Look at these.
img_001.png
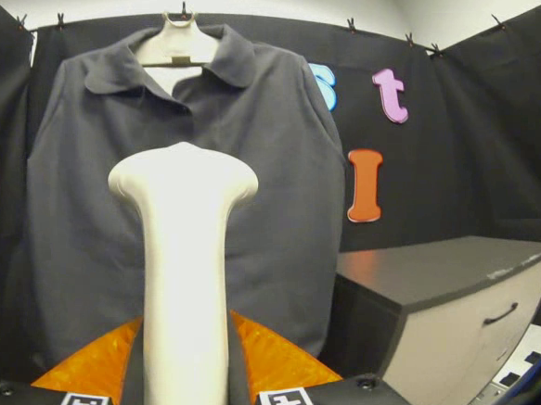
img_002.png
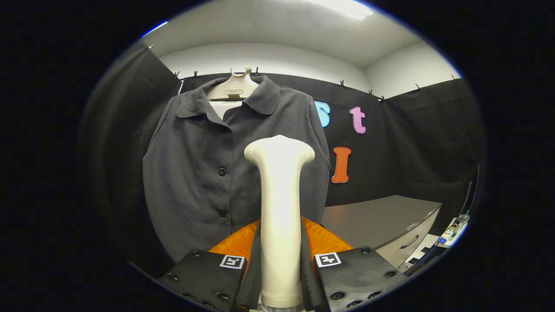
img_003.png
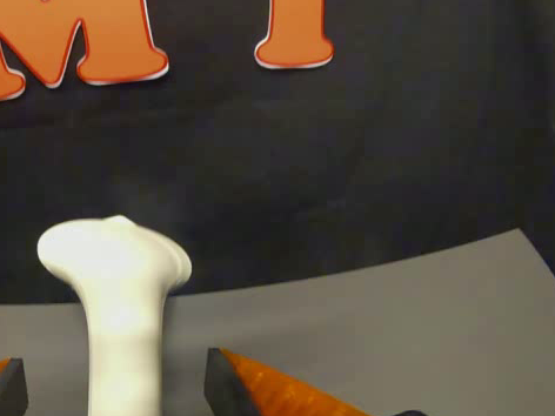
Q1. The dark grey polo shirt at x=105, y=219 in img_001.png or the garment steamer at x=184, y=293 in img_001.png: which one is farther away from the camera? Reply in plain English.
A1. Between the garment steamer at x=184, y=293 in img_001.png and the dark grey polo shirt at x=105, y=219 in img_001.png, the one that lies farther from the camera is the dark grey polo shirt.

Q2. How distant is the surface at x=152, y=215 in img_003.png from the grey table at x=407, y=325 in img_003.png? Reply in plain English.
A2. The direct distance between the grey table at x=407, y=325 in img_003.png and the surface at x=152, y=215 in img_003.png works out to 27.8 inches.

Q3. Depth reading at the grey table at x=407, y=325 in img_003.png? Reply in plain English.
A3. Along the camera's viewing axis, the grey table at x=407, y=325 in img_003.png is 11.3 inches out.

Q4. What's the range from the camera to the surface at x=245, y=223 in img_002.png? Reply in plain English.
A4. The surface at x=245, y=223 in img_002.png lies at roughly 10.2 inches from the camera.

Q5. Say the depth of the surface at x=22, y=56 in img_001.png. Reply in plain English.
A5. The surface at x=22, y=56 in img_001.png lies at roughly 33.4 inches from the camera.

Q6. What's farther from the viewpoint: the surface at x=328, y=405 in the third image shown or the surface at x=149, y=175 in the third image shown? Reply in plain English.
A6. Of the surface at x=328, y=405 in the third image shown and the surface at x=149, y=175 in the third image shown, the one farther from the camera is the surface at x=149, y=175 in the third image shown.

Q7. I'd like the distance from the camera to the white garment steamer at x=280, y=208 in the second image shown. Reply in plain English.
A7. Relative to the camera, the white garment steamer at x=280, y=208 in the second image shown sits at a depth of 4.6 inches.

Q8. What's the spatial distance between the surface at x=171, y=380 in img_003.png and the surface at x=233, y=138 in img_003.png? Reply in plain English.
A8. A string stretched from the surface at x=171, y=380 in img_003.png to the surface at x=233, y=138 in img_003.png would measure 24.6 inches.

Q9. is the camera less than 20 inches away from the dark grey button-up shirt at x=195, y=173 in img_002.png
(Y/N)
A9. Y

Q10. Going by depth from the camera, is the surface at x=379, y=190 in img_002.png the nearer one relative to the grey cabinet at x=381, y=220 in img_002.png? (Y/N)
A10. N

